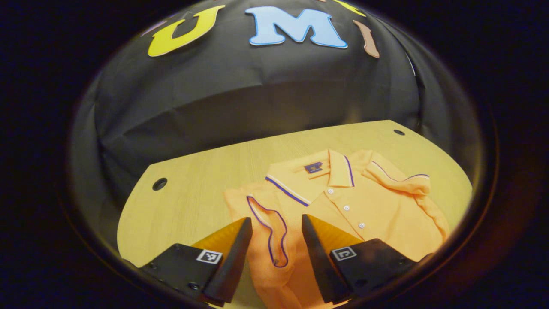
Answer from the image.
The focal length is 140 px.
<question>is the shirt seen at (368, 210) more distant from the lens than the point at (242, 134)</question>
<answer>No</answer>
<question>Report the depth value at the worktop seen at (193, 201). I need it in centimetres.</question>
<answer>Approx. 22.3 cm</answer>
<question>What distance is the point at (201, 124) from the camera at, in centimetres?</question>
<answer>Approx. 39.1 cm</answer>
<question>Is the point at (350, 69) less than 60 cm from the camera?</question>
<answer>Yes</answer>
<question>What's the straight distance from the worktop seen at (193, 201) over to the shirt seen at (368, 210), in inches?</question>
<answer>Approx. 12.2 in</answer>
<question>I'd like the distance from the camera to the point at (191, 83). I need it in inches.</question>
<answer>Approx. 12.0 in</answer>
